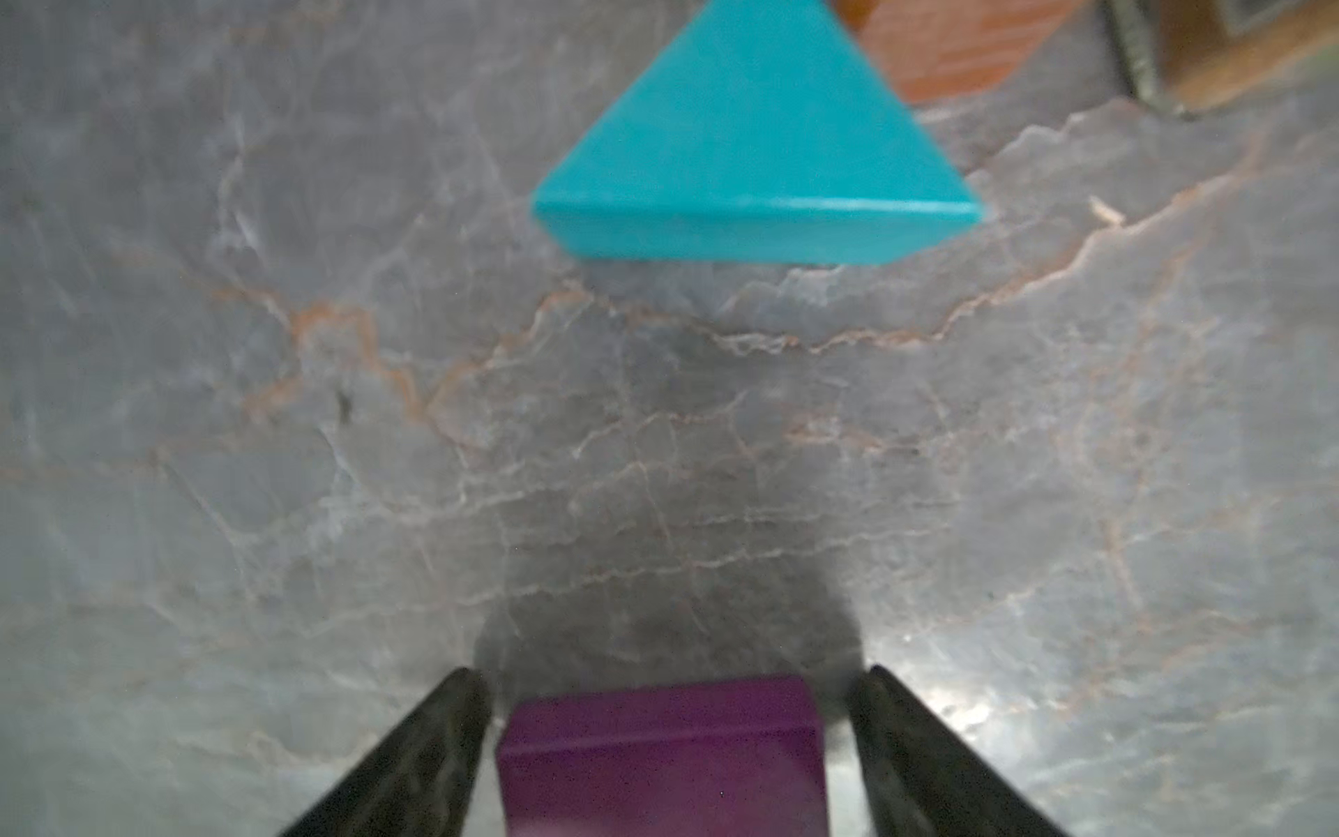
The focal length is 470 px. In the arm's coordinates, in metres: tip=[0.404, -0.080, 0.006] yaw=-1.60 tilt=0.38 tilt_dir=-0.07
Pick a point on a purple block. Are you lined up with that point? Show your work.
Purple block: at (659, 752)
Going straight down, the gripper lands at: (665, 688)
Offset right in the picture ≈ -0.002 m
Offset up in the picture ≈ -0.004 m
Picture right, in the arm's axes = (cos(yaw), sin(yaw)) = (cos(-1.60), sin(-1.60)) = (-0.029, -1.000)
Picture up, in the arm's axes = (-sin(yaw), cos(yaw)) = (1.000, -0.029)
Move = offset right × picture right + offset up × picture up = -0.002 × (-0.029, -1.000) + (-0.004) × (1.000, -0.029) = (-0.004, 0.002) m
New position = tip + move = (0.404, -0.080) + (-0.004, 0.002) = (0.400, -0.078) m
Length of the move = √((-0.004)² + 0.002²) = 0.004 m
Lined up (within 0.02 m)? 0.004 < 0.02, so yes
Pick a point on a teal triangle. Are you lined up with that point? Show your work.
Teal triangle: at (753, 144)
Going straight down, the gripper lands at: (665, 688)
Offset right in the picture ≈ 0.011 m
Offset up in the picture ≈ 0.085 m
Picture right, in the arm's axes = (cos(yaw), sin(yaw)) = (cos(-1.60), sin(-1.60)) = (-0.029, -1.000)
Picture up, in the arm's axes = (-sin(yaw), cos(yaw)) = (1.000, -0.029)
Move = offset right × picture right + offset up × picture up = 0.011 × (-0.029, -1.000) + 0.085 × (1.000, -0.029) = (0.085, -0.013) m
New position = tip + move = (0.404, -0.080) + (0.085, -0.013) = (0.489, -0.093) m
Length of the move = √(0.085² + (-0.013)²) = 0.086 m
Lined up (within 0.02 m)? 0.086 ≥ 0.02, so no
